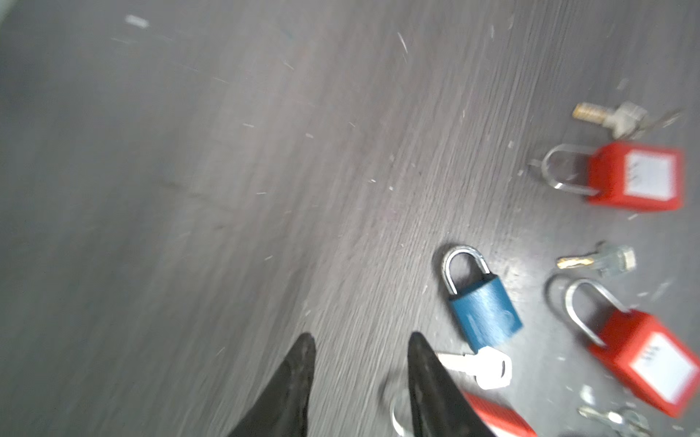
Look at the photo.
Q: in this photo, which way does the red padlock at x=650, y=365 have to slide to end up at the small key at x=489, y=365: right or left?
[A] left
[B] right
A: A
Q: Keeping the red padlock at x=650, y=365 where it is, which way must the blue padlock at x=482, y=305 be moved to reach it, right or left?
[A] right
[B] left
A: A
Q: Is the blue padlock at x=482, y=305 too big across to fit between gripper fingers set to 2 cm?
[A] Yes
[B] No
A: A
